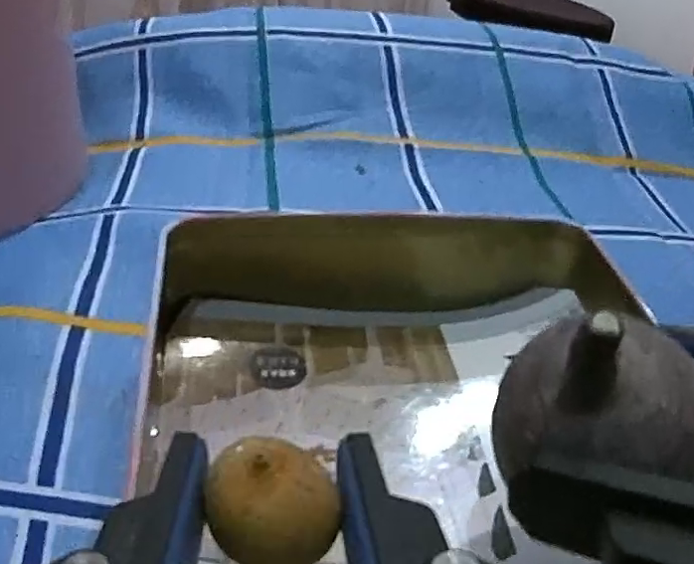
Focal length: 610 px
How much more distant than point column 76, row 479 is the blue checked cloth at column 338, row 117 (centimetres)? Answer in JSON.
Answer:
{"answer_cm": 19.5}
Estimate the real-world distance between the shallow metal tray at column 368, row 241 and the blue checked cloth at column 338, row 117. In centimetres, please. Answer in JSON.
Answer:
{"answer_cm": 16.5}
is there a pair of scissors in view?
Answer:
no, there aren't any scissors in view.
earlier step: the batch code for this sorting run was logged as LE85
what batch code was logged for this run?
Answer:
the batch code logged was LE85.
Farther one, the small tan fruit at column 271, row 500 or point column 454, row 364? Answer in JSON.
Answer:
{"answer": "point column 454, row 364"}
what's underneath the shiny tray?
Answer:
a blue checked cloth
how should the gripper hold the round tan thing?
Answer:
gently, from both sides, without squeezing hard
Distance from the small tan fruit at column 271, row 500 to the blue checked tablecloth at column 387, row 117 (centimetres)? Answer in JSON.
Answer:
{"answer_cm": 29.0}
